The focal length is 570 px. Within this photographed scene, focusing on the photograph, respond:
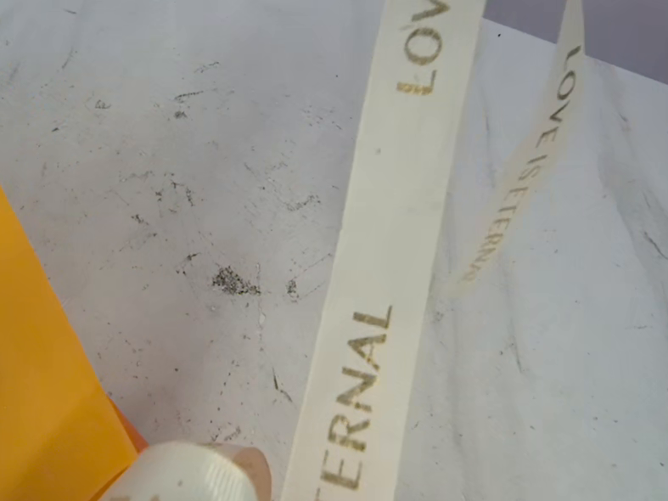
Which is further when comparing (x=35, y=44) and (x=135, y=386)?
(x=35, y=44)

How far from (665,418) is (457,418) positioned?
10.3 centimetres

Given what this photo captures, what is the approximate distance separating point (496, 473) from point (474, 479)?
1.1cm

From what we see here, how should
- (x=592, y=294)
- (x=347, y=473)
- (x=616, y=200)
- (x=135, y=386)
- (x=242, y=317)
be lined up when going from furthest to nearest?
1. (x=616, y=200)
2. (x=592, y=294)
3. (x=242, y=317)
4. (x=135, y=386)
5. (x=347, y=473)

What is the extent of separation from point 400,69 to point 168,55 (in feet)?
1.070

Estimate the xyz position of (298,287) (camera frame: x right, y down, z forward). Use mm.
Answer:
(-22, 20, 318)

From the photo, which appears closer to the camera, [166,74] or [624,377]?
[624,377]

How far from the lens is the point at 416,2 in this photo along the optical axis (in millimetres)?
159

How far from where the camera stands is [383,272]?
14.3 cm

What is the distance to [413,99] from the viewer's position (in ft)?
0.505

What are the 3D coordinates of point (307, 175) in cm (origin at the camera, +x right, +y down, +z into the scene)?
(-2.0, -4.4, 37.4)

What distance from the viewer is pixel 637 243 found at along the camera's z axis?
0.381 m

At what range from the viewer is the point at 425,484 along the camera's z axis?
0.263 m

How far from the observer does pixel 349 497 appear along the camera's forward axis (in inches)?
5.12

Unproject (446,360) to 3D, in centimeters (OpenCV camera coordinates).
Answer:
(5.5, 5.3, 30.5)

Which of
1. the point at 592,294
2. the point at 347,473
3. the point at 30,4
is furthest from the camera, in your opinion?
the point at 30,4

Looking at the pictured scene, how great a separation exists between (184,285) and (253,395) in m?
0.072

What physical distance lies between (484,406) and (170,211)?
20.0 cm

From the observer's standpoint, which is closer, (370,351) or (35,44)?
(370,351)

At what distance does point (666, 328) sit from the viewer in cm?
34.3

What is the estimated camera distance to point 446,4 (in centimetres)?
15.7

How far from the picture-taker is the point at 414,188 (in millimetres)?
148

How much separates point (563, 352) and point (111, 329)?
23.6 cm
